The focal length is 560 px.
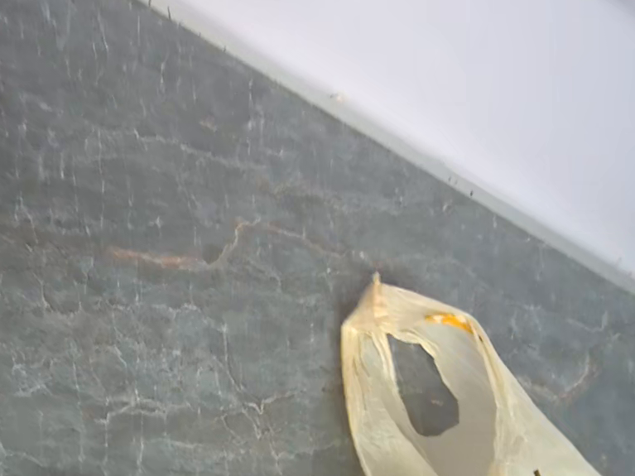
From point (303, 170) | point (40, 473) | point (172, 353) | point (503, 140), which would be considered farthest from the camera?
point (503, 140)

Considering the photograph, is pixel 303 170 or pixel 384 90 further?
pixel 384 90

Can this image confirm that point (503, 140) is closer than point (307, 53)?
No

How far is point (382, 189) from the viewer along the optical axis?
51.8 centimetres

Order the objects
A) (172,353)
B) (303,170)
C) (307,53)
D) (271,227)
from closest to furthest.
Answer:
(172,353) < (271,227) < (303,170) < (307,53)

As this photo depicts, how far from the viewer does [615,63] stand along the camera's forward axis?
1.748 ft

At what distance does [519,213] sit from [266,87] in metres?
0.303

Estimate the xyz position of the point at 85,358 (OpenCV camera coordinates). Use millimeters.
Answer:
(-130, 63, 293)

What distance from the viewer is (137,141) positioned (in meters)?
0.369

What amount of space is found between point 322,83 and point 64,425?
1.158 feet

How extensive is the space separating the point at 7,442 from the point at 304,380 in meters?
0.202

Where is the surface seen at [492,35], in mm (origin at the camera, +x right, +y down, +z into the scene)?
(123, -143, 505)

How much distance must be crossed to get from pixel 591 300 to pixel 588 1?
0.295m

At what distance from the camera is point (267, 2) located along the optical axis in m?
0.468

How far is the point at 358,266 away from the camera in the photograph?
1.525 ft

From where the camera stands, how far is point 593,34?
0.509 m

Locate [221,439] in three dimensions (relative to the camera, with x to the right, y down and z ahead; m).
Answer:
(-0.058, 0.115, 0.333)

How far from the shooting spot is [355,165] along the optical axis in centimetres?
50.7

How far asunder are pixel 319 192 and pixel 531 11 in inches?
7.56

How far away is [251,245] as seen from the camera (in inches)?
15.85

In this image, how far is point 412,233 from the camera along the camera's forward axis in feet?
1.714

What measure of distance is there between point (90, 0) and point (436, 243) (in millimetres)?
340

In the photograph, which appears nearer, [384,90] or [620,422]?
[384,90]
